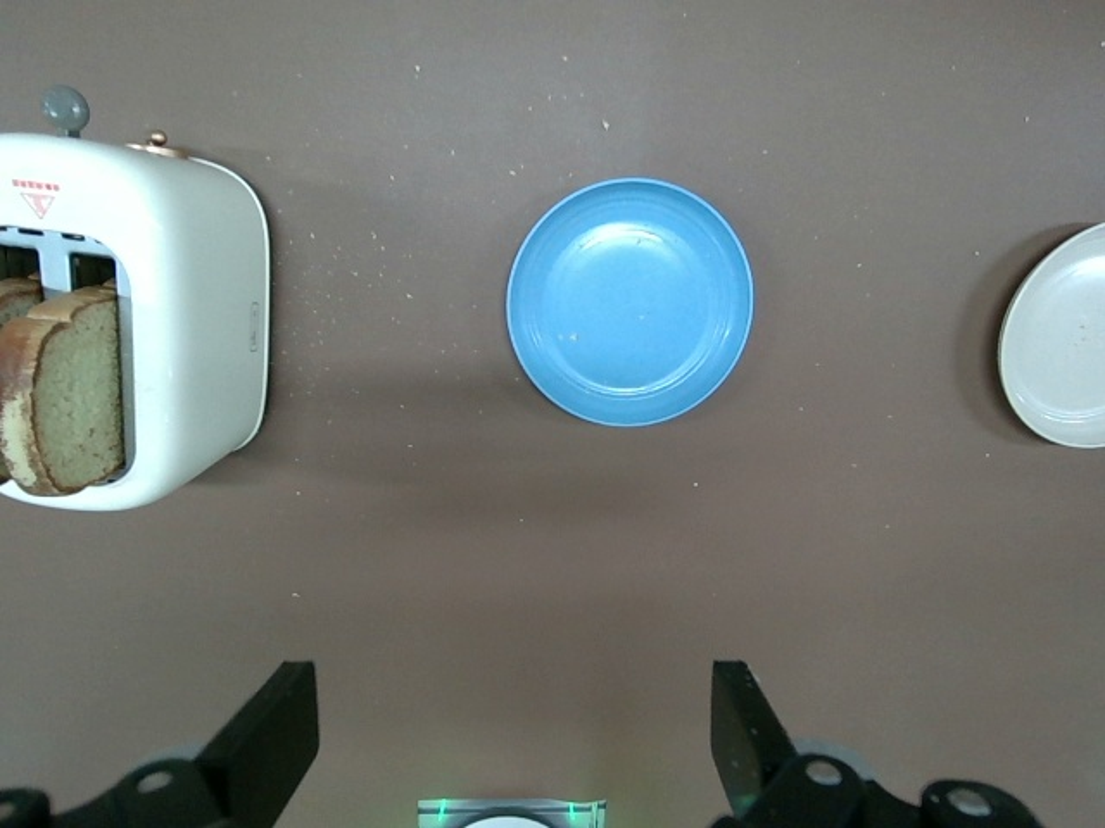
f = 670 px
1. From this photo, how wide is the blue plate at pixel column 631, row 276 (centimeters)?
The breadth of the blue plate at pixel column 631, row 276 is about 19.8 cm.
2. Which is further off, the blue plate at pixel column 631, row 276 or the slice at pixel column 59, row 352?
Depth comparison of the blue plate at pixel column 631, row 276 and the slice at pixel column 59, row 352: the farther is the blue plate.
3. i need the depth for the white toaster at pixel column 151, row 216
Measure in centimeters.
Along the camera's viewing axis, the white toaster at pixel column 151, row 216 is 37.6 cm out.
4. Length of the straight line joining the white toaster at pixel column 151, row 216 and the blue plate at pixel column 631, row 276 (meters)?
The distance from the white toaster at pixel column 151, row 216 to the blue plate at pixel column 631, row 276 is 0.337 m.
